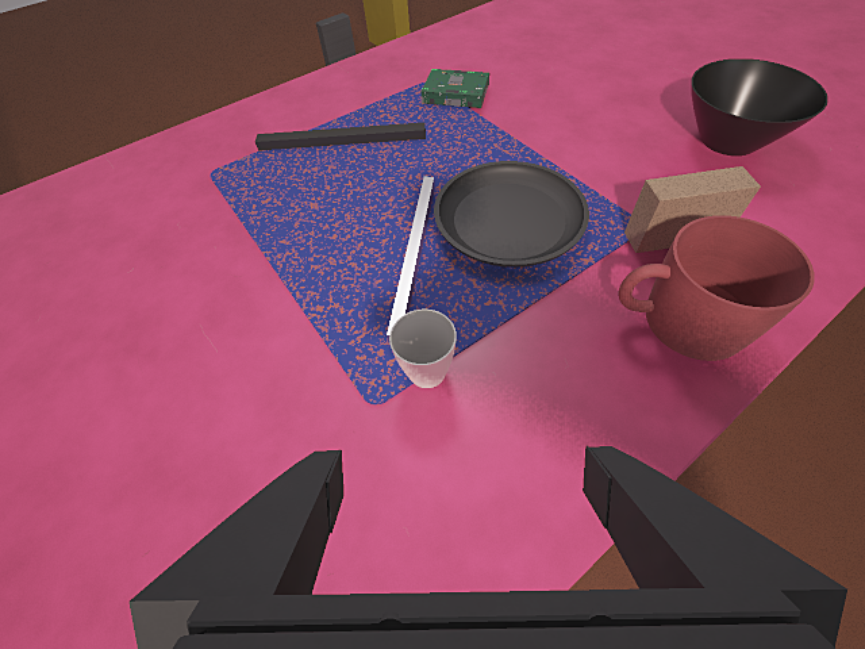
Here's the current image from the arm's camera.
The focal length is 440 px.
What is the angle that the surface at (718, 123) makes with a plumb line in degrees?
28

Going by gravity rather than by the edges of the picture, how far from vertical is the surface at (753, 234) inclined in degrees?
1

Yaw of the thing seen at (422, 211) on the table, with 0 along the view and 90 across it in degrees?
12

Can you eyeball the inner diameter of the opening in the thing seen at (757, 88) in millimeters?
125

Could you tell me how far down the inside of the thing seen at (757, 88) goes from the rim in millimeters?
55

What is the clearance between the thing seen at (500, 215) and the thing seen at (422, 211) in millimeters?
7

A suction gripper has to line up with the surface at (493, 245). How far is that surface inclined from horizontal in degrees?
0

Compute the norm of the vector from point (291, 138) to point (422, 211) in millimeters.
216

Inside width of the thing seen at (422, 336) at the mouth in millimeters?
45

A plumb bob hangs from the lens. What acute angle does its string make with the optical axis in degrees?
35

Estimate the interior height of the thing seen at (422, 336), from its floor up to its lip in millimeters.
49

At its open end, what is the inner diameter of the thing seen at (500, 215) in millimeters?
142

